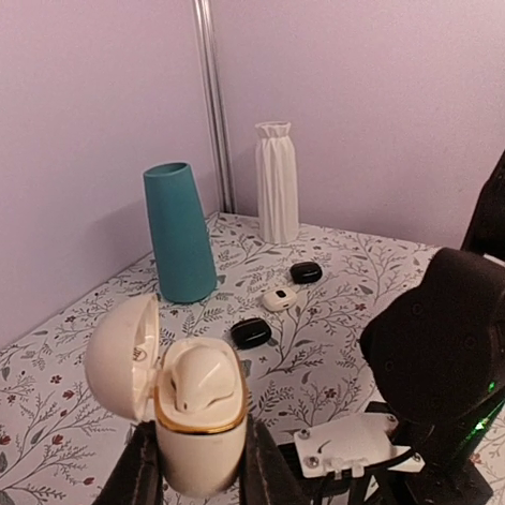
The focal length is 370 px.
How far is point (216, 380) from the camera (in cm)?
7.8
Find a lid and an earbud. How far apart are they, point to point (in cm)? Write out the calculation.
Lid: pixel (120, 358), depth ≈ 7.5 cm
Earbud: pixel (204, 375), depth ≈ 7.8 cm
Gap across the image ≈ 1.9 cm
Depth gap = 7.8 - 7.5 = 0.3 cm
Distance = √(gap across the image² + depth gap²) = √(1.9² + 0.3²) = 1.9 cm
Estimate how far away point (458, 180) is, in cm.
59.8
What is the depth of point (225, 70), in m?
0.811
